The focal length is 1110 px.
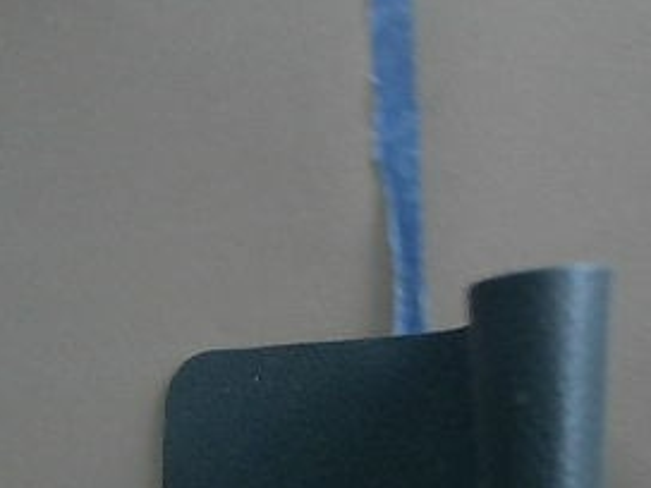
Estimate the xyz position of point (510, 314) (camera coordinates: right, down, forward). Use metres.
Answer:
(0.030, 0.011, 0.174)

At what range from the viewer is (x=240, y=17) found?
249 millimetres

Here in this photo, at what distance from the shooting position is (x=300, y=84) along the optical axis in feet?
0.78

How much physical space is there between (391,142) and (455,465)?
2.69 inches

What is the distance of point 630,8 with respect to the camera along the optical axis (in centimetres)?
20.2

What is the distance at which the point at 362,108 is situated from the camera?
228 mm

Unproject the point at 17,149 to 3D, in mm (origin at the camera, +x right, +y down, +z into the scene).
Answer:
(-73, -23, 277)

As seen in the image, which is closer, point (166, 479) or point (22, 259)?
point (166, 479)

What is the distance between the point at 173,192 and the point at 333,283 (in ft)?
0.15

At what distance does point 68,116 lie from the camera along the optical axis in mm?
270

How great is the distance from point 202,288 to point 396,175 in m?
0.05

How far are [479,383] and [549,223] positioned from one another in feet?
0.13

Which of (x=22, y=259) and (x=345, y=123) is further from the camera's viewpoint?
(x=22, y=259)

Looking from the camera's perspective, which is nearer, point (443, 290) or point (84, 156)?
point (443, 290)

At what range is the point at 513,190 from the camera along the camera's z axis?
0.681 feet

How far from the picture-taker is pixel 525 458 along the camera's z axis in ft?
0.55

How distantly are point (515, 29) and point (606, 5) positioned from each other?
0.02 m

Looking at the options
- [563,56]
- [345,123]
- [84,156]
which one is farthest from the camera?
[84,156]

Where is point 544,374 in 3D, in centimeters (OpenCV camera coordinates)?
(3.4, 2.0, 17.1)

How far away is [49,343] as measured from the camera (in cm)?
26.0

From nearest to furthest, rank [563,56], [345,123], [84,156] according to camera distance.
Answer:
[563,56], [345,123], [84,156]

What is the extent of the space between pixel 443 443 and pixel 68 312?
0.10 metres

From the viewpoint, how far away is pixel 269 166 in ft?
0.78
